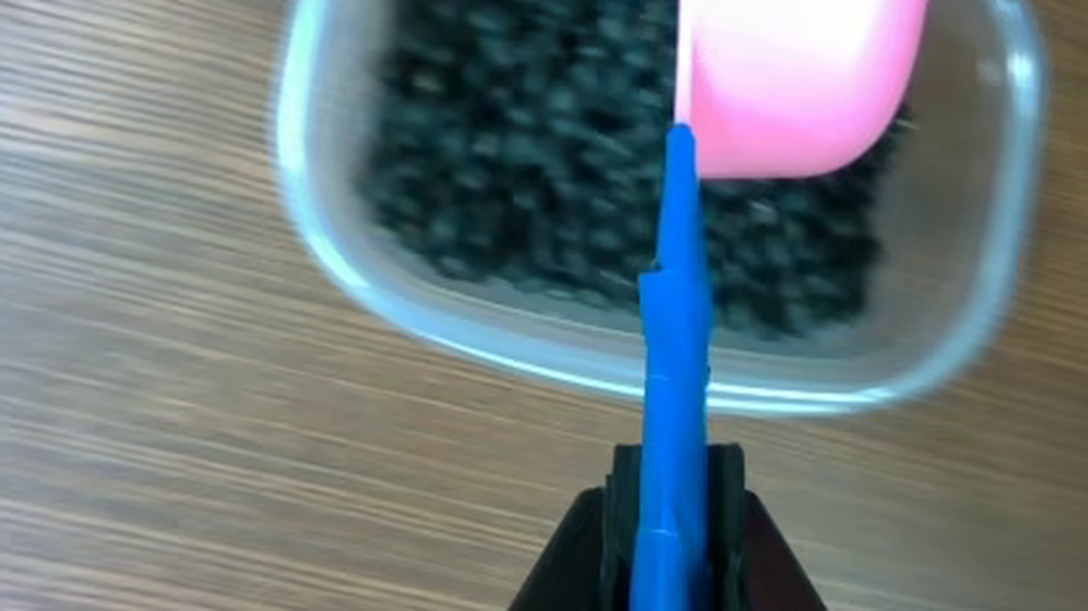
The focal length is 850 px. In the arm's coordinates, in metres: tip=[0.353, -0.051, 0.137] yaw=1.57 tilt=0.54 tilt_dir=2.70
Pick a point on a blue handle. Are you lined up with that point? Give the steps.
Blue handle: pixel (667, 572)
Spot straight below the gripper: (671, 533)
Offset right in the picture ≈ -0.006 m
Offset up in the picture ≈ 0.004 m
Picture right, in the arm's axes = (cos(yaw), sin(yaw)) = (cos(1.57), sin(1.57)) = (0.001, 1.000)
Picture up, in the arm's axes = (-sin(yaw), cos(yaw)) = (-1.000, 0.001)
Move = offset right × picture right + offset up × picture up = -0.006 × (0.001, 1.000) + 0.004 × (-1.000, 0.001) = (-0.004, -0.006) m
Goal = tip + move = (0.353, -0.051) + (-0.004, -0.006) = (0.349, -0.057) m
Length of the move = √((-0.004)² + (-0.006)²) = 0.007 m
Lined up (within 0.02 m)? 0.007 < 0.02, so yes
